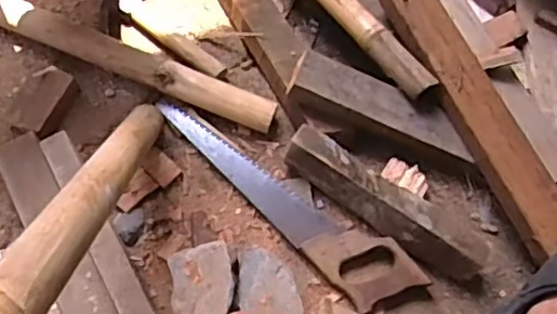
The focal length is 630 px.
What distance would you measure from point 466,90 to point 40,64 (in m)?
0.592

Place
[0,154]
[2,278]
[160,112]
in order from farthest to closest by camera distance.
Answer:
[160,112], [0,154], [2,278]

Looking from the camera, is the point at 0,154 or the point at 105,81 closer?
the point at 0,154

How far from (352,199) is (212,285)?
0.218 meters

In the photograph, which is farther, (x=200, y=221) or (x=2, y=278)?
(x=200, y=221)

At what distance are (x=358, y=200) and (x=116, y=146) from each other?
329mm

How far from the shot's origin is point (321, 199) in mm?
863

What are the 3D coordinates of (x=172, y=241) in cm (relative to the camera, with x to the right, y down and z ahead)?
(-14.2, 11.3, 83.8)

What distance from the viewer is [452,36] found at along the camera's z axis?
2.840ft

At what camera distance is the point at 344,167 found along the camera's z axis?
0.817 metres

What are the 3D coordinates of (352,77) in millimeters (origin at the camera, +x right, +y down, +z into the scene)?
(95, -105, 849)

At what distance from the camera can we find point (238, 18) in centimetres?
94.0

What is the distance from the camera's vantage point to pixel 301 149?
32.49 inches

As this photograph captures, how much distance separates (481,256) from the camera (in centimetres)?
80.4

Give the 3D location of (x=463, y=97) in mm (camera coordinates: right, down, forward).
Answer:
(235, -76, 842)

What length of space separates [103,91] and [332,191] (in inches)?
14.04

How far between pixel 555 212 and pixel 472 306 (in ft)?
0.511

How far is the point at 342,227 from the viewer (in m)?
0.849

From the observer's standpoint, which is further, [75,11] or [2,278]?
[75,11]

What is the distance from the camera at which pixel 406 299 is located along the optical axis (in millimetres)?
826

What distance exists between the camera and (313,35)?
3.227ft

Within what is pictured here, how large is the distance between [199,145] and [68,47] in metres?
0.238

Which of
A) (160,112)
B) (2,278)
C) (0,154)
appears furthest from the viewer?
(160,112)
